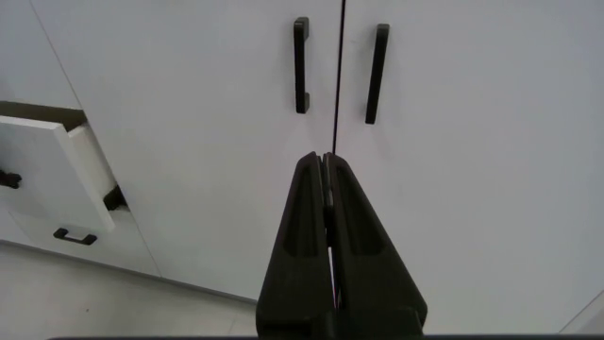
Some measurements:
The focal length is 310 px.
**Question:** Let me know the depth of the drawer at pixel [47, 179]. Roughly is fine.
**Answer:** 54 cm

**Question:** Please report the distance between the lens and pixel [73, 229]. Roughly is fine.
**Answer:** 69 cm

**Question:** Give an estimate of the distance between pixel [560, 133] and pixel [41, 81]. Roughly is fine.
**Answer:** 68 cm

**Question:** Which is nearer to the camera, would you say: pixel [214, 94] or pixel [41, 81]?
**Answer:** pixel [214, 94]

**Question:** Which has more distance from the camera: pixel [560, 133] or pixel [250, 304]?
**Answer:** pixel [250, 304]

